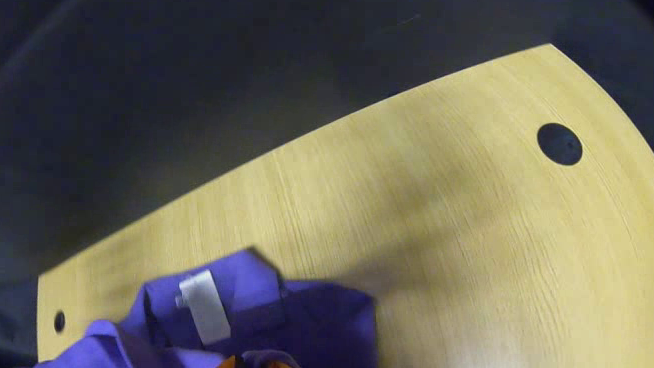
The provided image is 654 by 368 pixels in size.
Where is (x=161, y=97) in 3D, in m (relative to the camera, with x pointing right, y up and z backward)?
(-0.122, 0.081, -0.218)

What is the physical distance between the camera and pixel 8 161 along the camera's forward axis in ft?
0.584

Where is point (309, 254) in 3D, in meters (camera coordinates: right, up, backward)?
(-0.016, -0.080, -0.319)

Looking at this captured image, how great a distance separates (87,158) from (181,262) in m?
0.199

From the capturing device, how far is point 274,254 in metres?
0.330

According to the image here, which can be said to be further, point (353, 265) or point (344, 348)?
point (353, 265)

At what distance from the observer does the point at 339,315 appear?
267mm

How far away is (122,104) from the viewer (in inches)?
7.99

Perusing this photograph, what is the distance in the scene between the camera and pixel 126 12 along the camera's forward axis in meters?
0.134

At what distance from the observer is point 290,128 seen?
35.7 centimetres

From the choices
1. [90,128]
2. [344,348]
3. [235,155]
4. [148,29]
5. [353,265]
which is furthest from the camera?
[235,155]

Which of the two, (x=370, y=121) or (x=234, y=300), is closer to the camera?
(x=234, y=300)

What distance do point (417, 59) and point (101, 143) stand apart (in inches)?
12.36

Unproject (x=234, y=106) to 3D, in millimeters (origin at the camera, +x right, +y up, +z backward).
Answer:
(-78, 80, -271)

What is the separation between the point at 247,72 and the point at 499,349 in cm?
32.9

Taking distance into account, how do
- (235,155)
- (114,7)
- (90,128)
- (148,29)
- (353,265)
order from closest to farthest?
(114,7) → (148,29) → (90,128) → (353,265) → (235,155)

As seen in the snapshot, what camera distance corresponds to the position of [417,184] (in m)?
0.318

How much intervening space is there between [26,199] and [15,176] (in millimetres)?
59

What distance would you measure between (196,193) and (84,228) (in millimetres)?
187

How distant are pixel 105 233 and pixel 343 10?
480mm

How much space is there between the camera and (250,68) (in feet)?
0.760

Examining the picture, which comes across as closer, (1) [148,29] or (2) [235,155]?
(1) [148,29]

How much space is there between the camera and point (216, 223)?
0.378m
